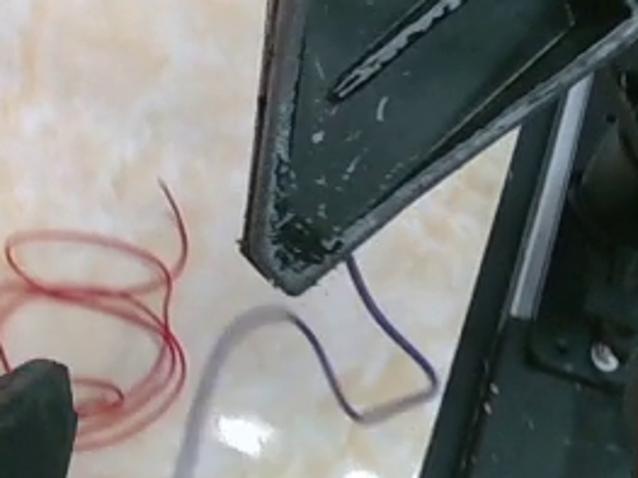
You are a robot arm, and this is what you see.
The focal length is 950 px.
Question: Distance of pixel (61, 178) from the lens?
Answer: about 45.2 centimetres

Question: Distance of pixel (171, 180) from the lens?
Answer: about 46.0 centimetres

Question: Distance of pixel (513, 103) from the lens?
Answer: about 16.8 centimetres

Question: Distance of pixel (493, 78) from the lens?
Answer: about 17.1 centimetres

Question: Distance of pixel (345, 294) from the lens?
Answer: about 44.3 centimetres

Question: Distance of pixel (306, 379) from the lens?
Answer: about 42.0 centimetres

